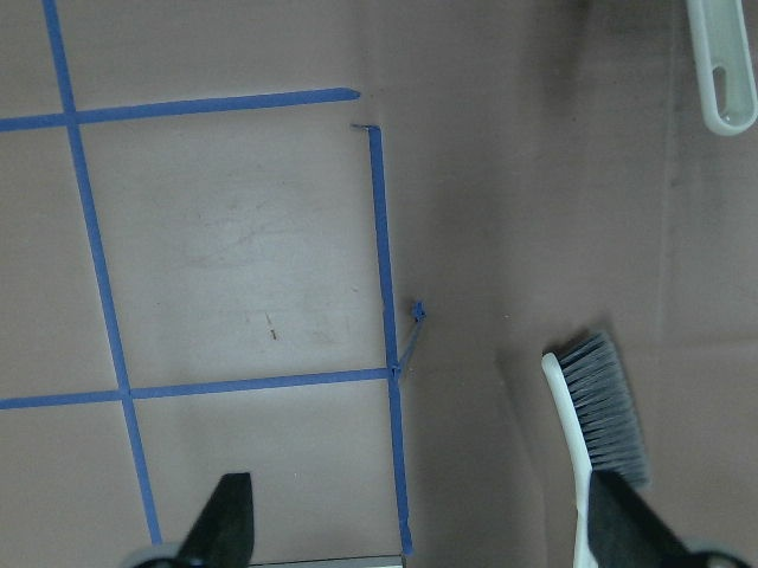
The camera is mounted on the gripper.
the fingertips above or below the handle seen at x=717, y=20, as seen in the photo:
below
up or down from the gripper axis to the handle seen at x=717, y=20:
up
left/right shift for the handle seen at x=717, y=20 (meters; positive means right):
0.223
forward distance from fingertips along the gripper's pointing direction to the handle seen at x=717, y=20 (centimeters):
25.5
